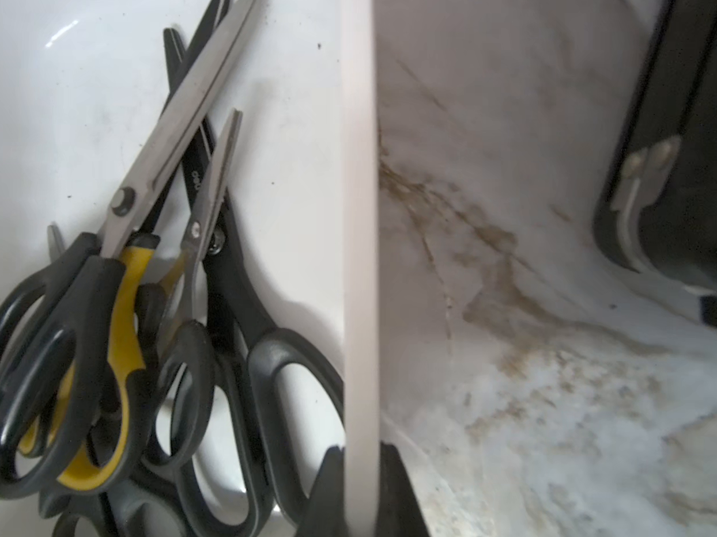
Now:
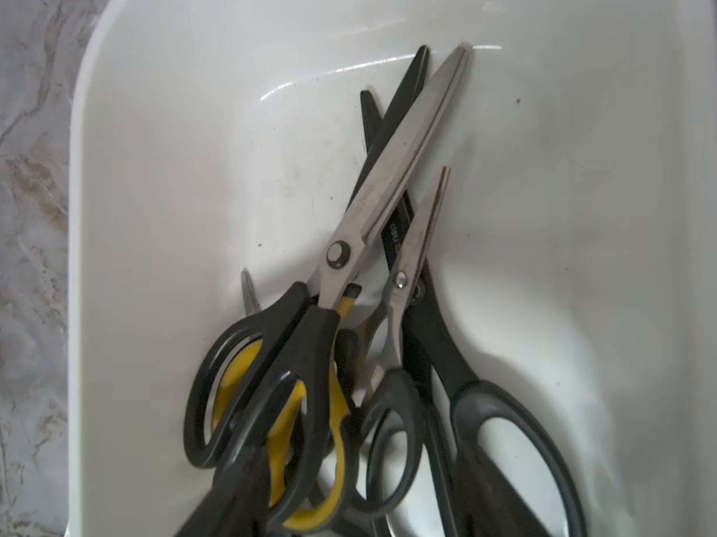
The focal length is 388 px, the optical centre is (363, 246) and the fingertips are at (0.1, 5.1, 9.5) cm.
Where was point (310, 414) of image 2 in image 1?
[84, 372]
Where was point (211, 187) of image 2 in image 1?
[7, 132]
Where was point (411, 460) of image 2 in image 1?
[200, 411]
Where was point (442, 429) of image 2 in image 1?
[243, 377]
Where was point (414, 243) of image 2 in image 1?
[208, 191]
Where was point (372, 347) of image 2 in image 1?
[174, 300]
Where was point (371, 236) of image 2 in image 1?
[159, 182]
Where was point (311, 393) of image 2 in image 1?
[85, 349]
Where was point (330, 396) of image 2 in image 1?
[111, 351]
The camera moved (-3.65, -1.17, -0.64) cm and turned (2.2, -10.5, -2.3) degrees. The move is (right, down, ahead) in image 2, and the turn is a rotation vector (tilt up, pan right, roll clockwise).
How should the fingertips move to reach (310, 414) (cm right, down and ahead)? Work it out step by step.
Same point in image 1: (84, 372)
Lens distortion: small
With the camera's turn undone = (84, 372) rotated by (-2.2, 10.5, 2.3) degrees = (173, 366)
Parallax in x = 173 − 310 = -137 px
Pixels from centre = 173 − 363 = -190 px
Depth = (focal length × move right − pixels from centre × move ahead) ÷ parallax = (388 × (-3.65) − (-190) × (-0.64)) ÷ (-137) = (-1416.2 − 121.6) ÷ (-137) = -1537.8 ÷ (-137) = 11.2 cm
Right of the camera ≈ -1.5 cm
Down from the camera ≈ 4.5 cm
Offset = (right, down, depth) − fingertips = (-1.5, 4.5, 11.2) − (0.1, 5.1, 9.5) = (-1.6, -0.6, 1.7) cm
Is that point where the fingertips would close? no
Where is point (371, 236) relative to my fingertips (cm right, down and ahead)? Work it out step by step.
Same point in image 1: (159, 182)
Lens distortion: small
With the camera's turn undone = (159, 182) rotated by (-2.2, 10.5, 2.3) degrees = (246, 195)
Parallax in x = 246 − 371 = -125 px
Pixels from centre = 246 − 363 = -117 px
Depth = (focal length × move right − pixels from centre × move ahead) ÷ parallax = (388 × (-3.65) − (-117) × (-0.64)) ÷ (-125) = (-1416.2 − 74.88) ÷ (-125) = -1491.08 ÷ (-125) = 11.9 cm
Right of the camera = (x − centre x) × depth ÷ focal length = (371 − 363) × 11.9 ÷ 388 = 0.2 cm
Down from the camera = (y − centre y) × depth ÷ focal length = (236 − 246) × 11.9 ÷ 388 = -0.3 cm
Offset = (right, down, depth) − fingertips = (0.2, -0.3, 11.9) − (0.1, 5.1, 9.5) = (0.1, -5.4, 2.4) cm
Is that point where the fingertips would close? no
